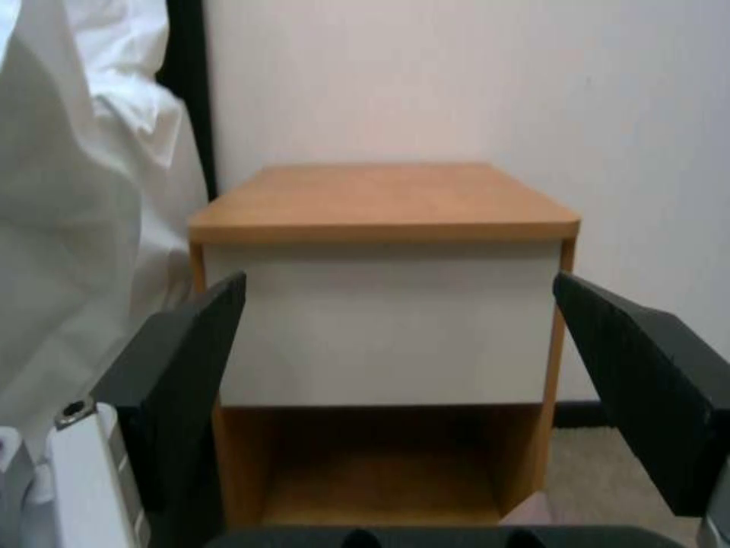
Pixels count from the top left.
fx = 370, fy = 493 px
Question: How long would a straight line from the surface at [360, 382] to the surface at [477, 24] be (mm)? Roughly is fine. Just the number.
Answer: 492

Question: How long would a straight line from the surface at [696, 207] to the surface at [320, 162] be (mm)? Roughly is fine. Just the number.
Answer: 703

Question: How long would a straight line from the surface at [227, 258] to the surface at [703, 146] be (mm)? Roughly is fine. Just the number.
Answer: 814

Question: Checking: how far is the surface at [703, 146] from my camera right now (mm)? Roughly is fine. Just the number.
Answer: 663

